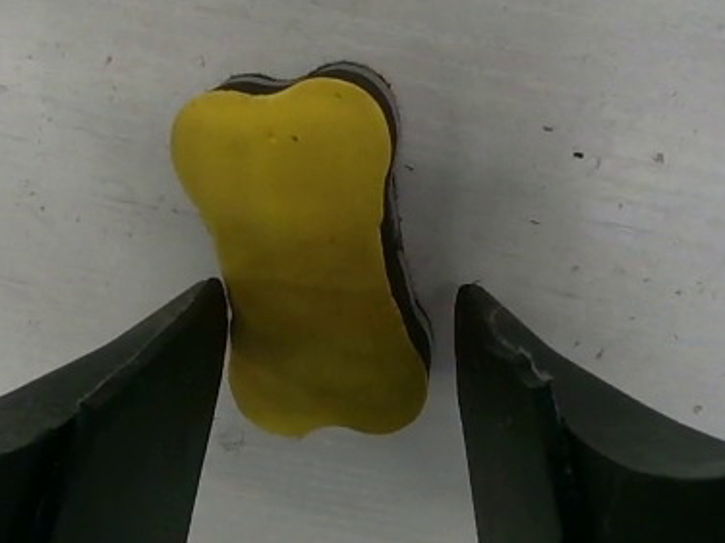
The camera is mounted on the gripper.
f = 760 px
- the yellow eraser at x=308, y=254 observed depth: 13.8 cm
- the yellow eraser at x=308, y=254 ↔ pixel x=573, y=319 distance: 5.8 cm
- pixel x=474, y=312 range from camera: 13.0 cm
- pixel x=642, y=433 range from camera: 8.0 cm
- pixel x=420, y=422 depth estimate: 17.3 cm
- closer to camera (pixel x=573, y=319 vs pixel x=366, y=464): Pixel x=573, y=319
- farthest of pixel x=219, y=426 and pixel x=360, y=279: Pixel x=219, y=426
